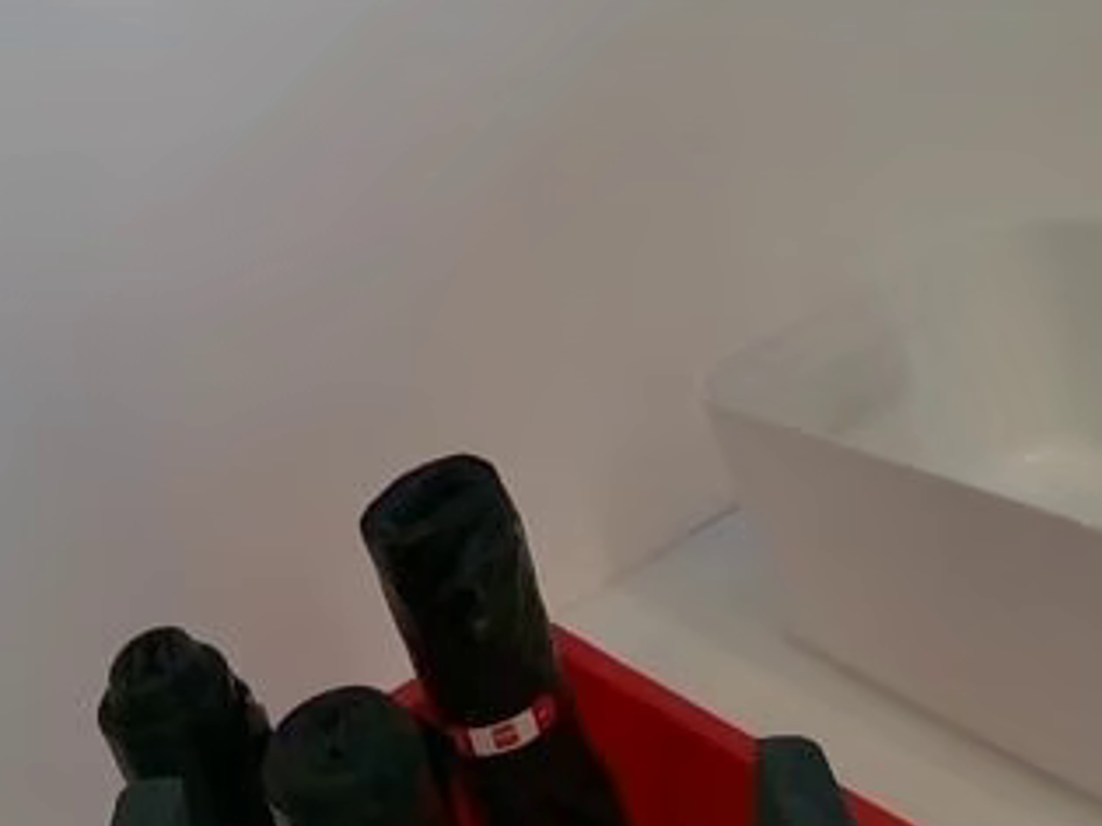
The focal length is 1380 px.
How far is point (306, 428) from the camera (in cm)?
54.4
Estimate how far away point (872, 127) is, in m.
0.653
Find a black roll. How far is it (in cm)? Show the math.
Pixel: (446, 537)
Opposite edges: (444, 721), (562, 676)
Apparent span = sqrt((562 - 444)**2 + (721 - 676)**2) = 126 px
Real span ~ 3.8 cm
Depth = focal length * real span / apparent span = 1380 * 3.8 / 126 = 41.6 cm
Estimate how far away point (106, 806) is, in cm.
53.3
